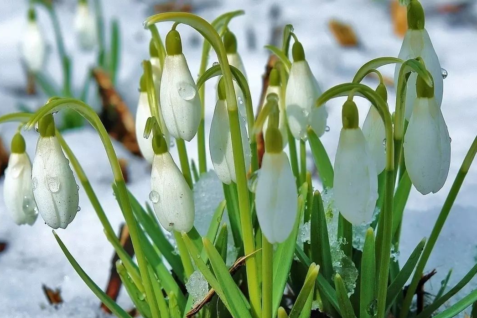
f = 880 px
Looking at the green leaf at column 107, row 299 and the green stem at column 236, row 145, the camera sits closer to the green stem.
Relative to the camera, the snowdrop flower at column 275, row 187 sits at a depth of one hundred fifty-eight millimetres.
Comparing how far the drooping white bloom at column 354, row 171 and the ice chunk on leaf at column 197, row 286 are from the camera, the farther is the ice chunk on leaf.
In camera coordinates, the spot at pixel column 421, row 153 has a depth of one hundred seventy-four millimetres.
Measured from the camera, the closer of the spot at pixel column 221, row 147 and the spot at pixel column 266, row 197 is the spot at pixel column 266, row 197.
